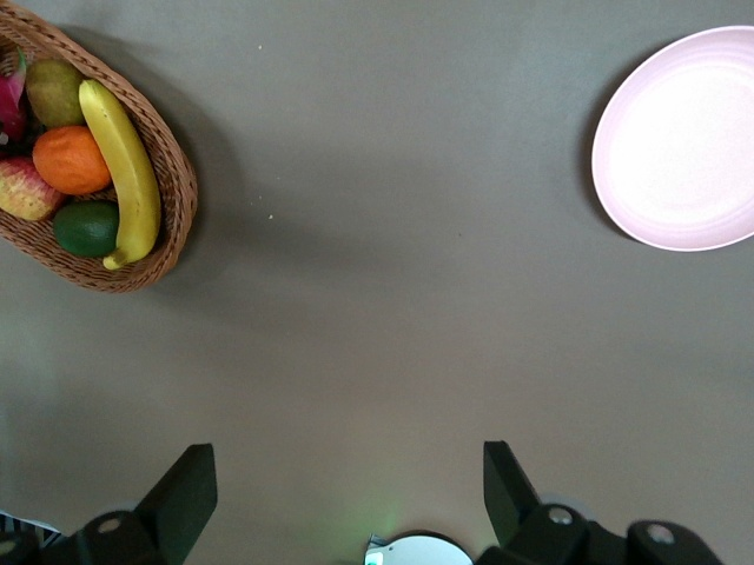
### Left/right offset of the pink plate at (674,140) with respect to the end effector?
Right: 29.7 cm

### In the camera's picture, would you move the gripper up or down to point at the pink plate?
Up

